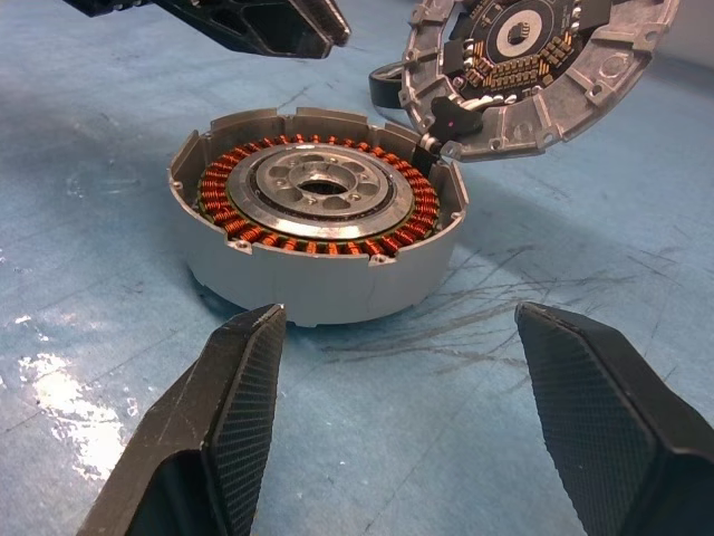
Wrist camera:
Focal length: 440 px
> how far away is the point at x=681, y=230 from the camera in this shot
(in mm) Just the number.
211
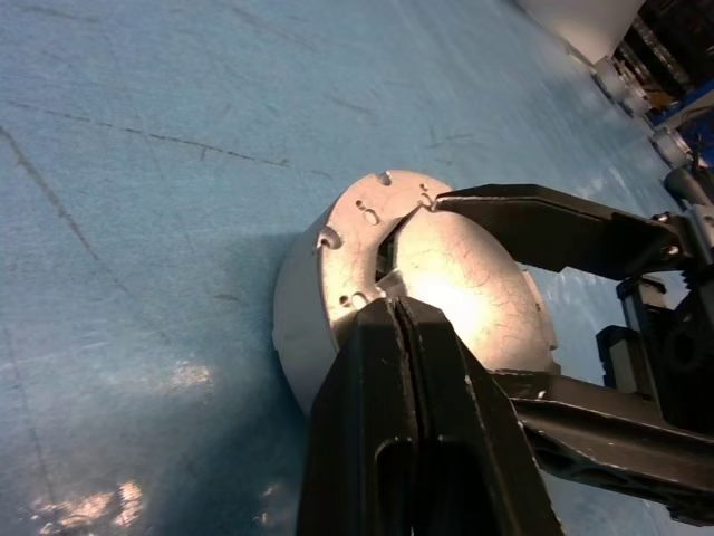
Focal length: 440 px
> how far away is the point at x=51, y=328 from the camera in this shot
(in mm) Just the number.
93
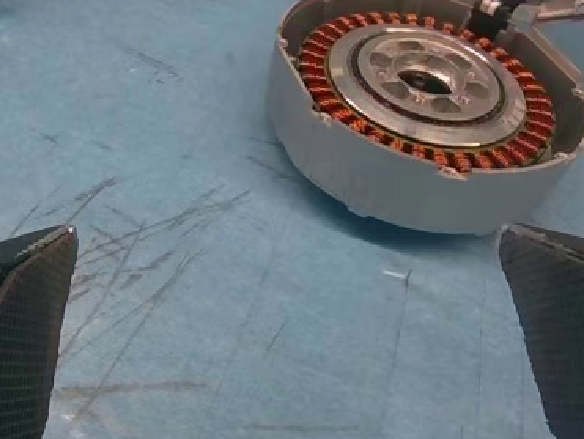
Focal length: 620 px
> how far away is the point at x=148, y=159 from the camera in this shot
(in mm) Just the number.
190
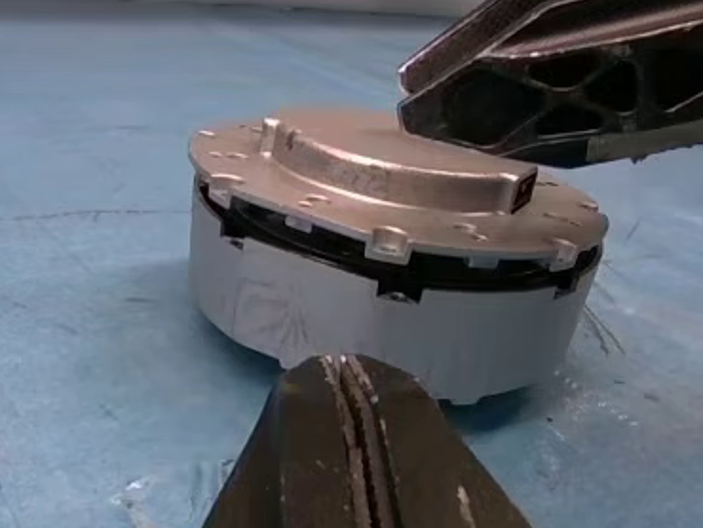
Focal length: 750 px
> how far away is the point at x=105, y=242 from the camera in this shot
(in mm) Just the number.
210
